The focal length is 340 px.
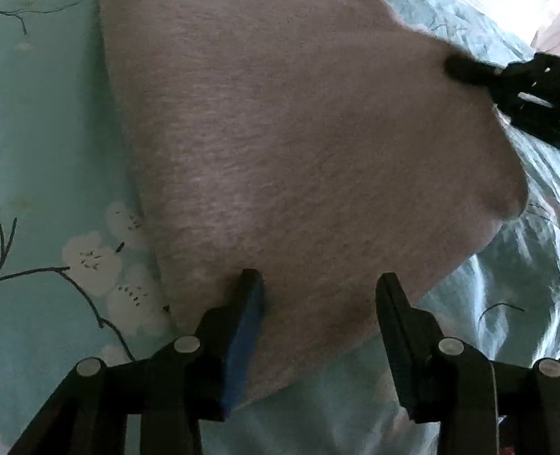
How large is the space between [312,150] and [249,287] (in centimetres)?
7.9

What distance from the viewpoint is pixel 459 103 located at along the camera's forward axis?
0.19 meters

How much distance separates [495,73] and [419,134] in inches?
2.60

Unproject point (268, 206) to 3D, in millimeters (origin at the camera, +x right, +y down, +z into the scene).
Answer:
(-5, -8, 140)

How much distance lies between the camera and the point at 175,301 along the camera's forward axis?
0.390ft

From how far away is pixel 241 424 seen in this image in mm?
114

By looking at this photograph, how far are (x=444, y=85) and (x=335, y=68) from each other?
0.08 metres

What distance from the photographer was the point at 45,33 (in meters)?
0.18

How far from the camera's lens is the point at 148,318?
4.71 inches

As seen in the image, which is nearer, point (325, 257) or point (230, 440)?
point (230, 440)

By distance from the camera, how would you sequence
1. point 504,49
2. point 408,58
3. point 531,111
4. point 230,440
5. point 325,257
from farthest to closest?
point 504,49, point 408,58, point 531,111, point 325,257, point 230,440

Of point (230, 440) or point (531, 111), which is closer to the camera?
point (230, 440)

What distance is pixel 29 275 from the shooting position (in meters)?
0.11

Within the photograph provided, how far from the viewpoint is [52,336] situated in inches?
4.06

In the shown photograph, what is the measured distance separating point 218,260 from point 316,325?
44 millimetres

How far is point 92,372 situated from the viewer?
7.2 cm

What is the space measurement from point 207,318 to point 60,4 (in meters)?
0.28

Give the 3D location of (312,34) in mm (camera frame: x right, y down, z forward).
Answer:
(19, -127, 202)

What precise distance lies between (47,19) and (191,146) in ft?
0.65

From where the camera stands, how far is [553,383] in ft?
0.18

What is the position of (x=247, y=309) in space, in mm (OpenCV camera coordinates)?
(-10, 24, 100)

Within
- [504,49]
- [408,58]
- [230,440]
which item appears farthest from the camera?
[504,49]

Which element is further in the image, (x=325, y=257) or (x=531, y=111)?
(x=531, y=111)
